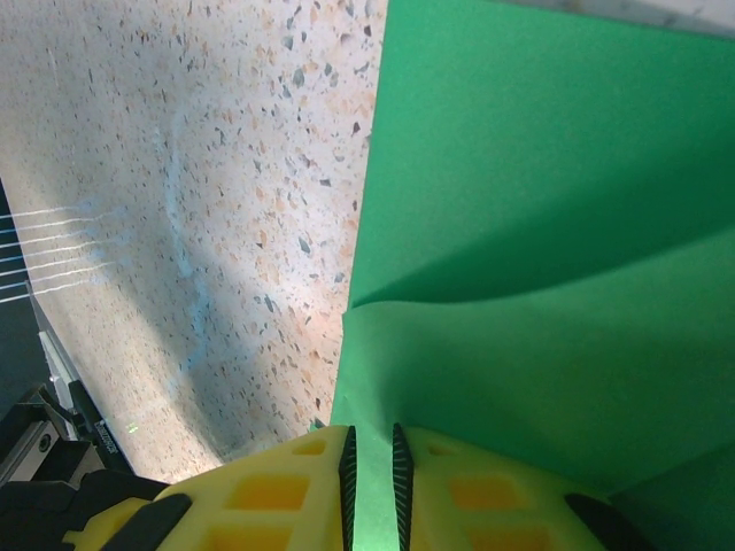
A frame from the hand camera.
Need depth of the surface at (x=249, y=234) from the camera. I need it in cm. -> 11.9
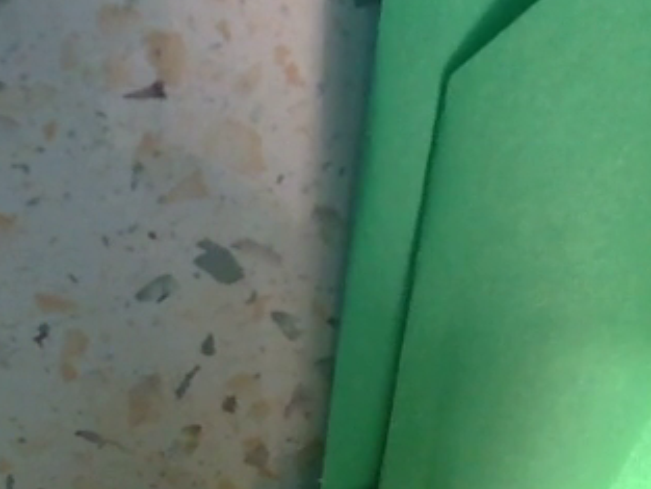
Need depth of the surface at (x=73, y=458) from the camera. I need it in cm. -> 7.4
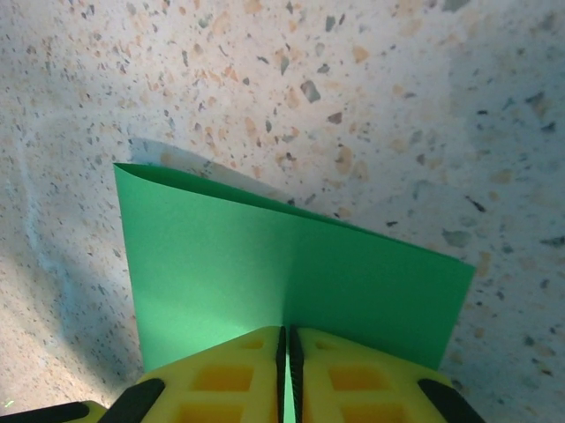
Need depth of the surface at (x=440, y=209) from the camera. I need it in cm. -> 6.4
